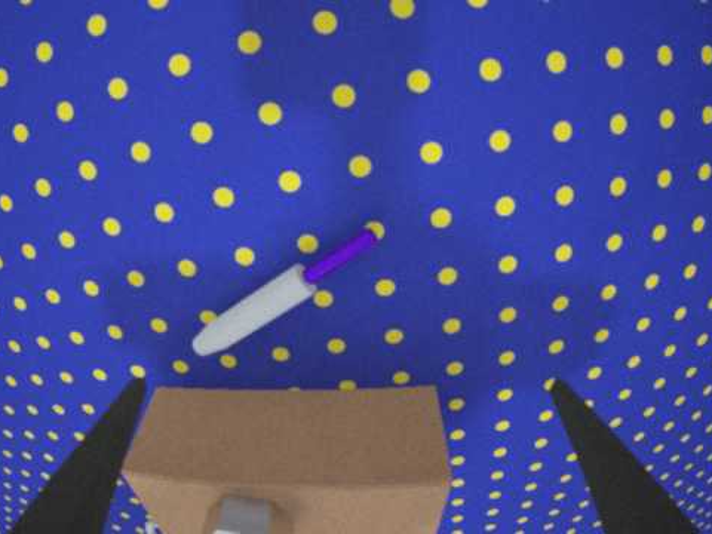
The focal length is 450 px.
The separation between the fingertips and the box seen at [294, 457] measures 3.0 centimeters.
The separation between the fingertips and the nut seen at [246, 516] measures 4.1 centimeters.
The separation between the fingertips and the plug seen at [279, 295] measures 2.7 centimeters.
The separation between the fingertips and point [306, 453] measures 2.9 centimeters.
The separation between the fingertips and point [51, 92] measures 9.0 centimeters.
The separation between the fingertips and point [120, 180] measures 6.7 centimeters.
